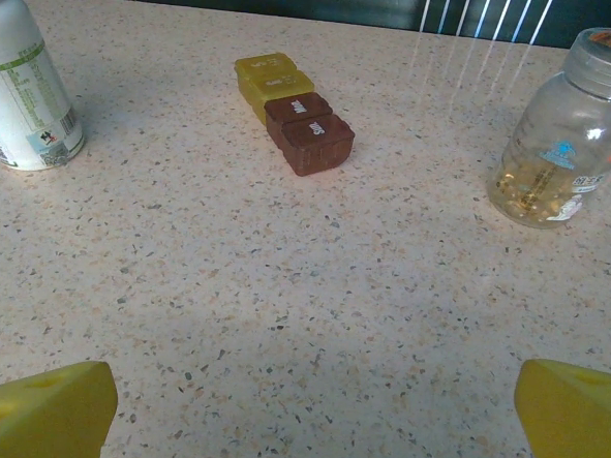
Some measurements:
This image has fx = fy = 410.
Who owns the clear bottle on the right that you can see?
I can't tell from the photo who owns the clear bottle.
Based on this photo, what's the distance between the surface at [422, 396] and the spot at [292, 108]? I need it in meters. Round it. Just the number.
0.18
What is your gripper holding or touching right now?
My gripper isn't holding or touching anything; its yellow fingers are wide apart with nothing between them.
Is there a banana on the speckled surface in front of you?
No, there is no banana on the speckled surface.
